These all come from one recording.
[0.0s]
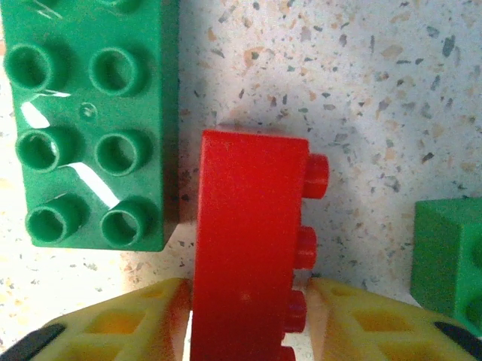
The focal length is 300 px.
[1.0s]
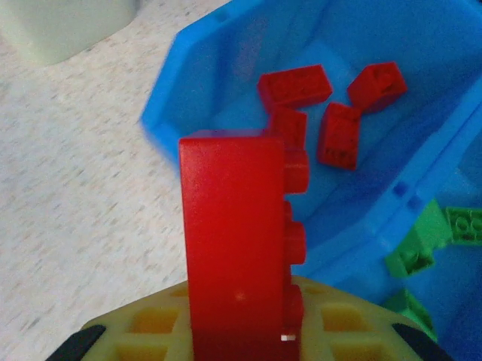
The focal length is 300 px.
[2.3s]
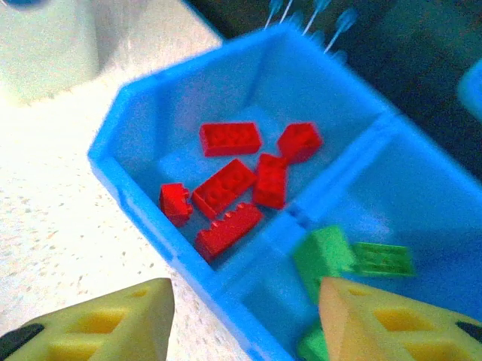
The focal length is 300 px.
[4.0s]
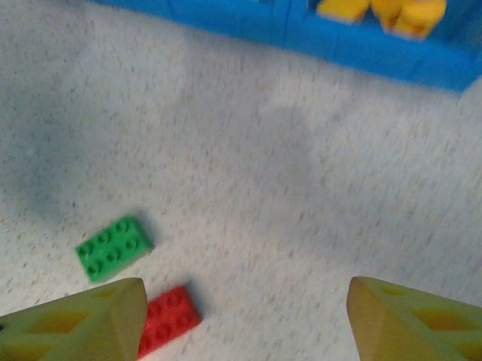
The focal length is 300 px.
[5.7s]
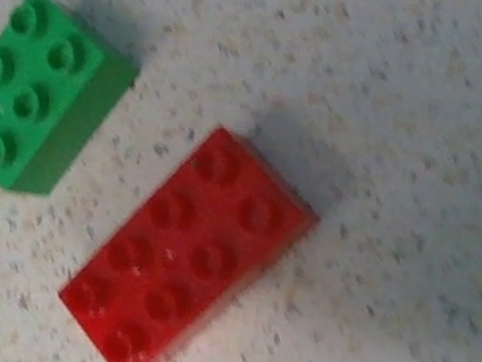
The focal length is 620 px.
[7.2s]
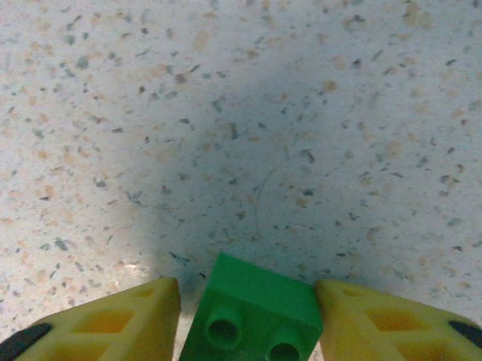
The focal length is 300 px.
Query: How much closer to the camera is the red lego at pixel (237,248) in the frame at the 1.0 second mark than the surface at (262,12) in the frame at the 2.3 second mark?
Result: 33.2cm
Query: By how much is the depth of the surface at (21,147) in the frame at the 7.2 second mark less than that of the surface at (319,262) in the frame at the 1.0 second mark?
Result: 8.5cm
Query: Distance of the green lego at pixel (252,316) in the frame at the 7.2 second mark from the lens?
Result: 7.3cm
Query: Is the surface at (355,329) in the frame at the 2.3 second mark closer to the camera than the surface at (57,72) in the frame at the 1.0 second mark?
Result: yes
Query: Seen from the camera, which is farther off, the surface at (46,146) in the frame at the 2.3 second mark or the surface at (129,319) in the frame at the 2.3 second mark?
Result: the surface at (46,146) in the frame at the 2.3 second mark
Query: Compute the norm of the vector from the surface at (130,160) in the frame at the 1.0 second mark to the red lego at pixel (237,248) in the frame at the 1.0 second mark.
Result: 21.3cm
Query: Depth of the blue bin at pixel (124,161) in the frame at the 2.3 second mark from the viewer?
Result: 26.4cm
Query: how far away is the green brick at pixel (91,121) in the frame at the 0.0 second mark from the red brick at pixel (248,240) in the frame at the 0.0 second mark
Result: 4.2cm
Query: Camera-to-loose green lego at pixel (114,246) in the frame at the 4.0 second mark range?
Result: 22.2cm
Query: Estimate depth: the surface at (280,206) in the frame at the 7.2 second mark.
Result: 8.7cm
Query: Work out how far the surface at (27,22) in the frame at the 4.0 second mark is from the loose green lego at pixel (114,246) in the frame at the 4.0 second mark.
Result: 28.1cm
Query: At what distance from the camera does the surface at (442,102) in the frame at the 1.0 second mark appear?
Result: 22.6cm
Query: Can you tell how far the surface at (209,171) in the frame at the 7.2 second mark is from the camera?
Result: 8.7cm
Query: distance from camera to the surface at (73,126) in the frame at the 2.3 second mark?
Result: 30.5cm
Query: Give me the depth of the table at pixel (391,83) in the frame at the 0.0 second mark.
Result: 7.9cm
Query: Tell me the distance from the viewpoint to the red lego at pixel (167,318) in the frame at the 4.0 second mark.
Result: 20.6cm
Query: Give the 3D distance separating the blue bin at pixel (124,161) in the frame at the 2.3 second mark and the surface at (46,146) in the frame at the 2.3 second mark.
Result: 9.1cm
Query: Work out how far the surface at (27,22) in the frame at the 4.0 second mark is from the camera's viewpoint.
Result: 31.9cm
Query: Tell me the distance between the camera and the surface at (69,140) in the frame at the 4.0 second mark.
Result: 27.3cm
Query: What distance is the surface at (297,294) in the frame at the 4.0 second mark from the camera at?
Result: 22.4cm
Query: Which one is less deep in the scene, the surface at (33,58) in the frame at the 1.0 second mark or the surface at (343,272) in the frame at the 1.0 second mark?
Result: the surface at (343,272) in the frame at the 1.0 second mark
